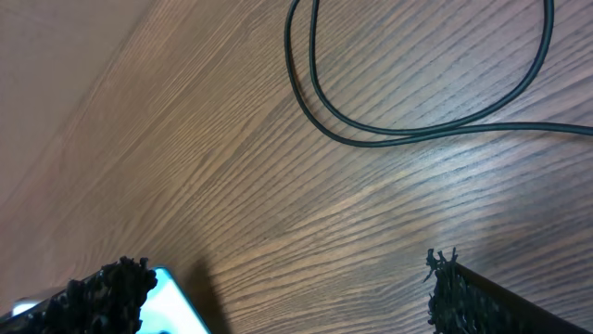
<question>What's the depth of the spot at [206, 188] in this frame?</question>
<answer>345 millimetres, roughly.</answer>
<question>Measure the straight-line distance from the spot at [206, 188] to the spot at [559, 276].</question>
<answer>Around 310 millimetres.</answer>
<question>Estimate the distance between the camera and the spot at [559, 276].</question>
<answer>177 millimetres from the camera.</answer>
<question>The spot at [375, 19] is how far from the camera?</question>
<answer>Its depth is about 246 millimetres.</answer>
